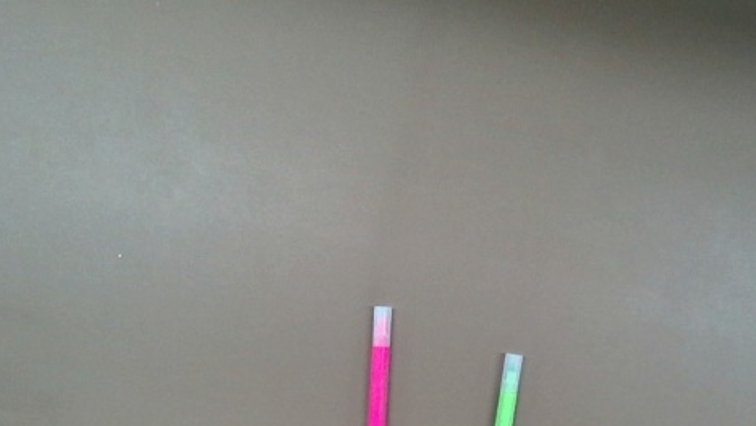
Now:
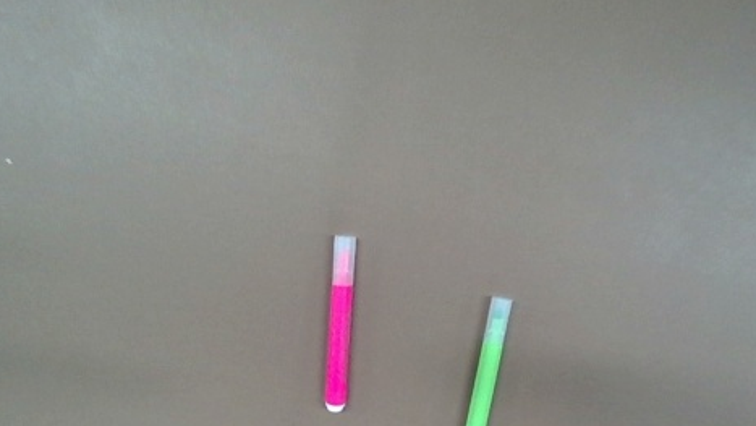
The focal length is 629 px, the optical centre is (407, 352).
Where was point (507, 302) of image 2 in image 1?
[519, 357]
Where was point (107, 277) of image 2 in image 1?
[191, 345]
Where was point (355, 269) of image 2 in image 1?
[391, 333]
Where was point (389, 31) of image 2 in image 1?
[415, 148]
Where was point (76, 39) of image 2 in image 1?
[177, 164]
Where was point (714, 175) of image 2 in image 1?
[685, 248]
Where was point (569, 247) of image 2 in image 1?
[568, 310]
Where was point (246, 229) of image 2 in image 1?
[303, 303]
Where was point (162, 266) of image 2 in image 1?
[235, 334]
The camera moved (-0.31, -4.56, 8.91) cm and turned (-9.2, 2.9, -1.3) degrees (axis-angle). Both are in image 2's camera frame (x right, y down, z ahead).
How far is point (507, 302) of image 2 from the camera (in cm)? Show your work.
Same point in image 1: (519, 357)
Lens distortion: small
With the camera's turn undone = (519, 357) rotated by (9.2, -2.9, 1.3) degrees = (488, 258)
Shift in y = 258 - 302 = -44 px
Pixels from centre = 258 - 352 = -94 px
Depth = (focal length * move down - pixels from centre * move ahead) / shift = (629 * (-4.56) - (-94) * 8.91) / (-44) = (-2868.24 - (-837.54)) / (-44) = -2030.7 / (-44) = 46.2 cm
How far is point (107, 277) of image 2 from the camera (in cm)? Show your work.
Same point in image 1: (191, 345)
Lens distortion: small
With the camera's turn undone = (191, 345) rotated by (9.2, -2.9, 1.3) degrees = (152, 236)
Shift in x = 152 - 107 = 45 px
Pixels from centre = 152 - 407 = -255 px
Depth = (focal length * move right - pixels from centre * move ahead) / shift = (629 * (-0.31) - (-255) * 8.91) / 45 = (-194.99 - (-2272.05)) / 45 = 2077.06 / 45 = 46.2 cm
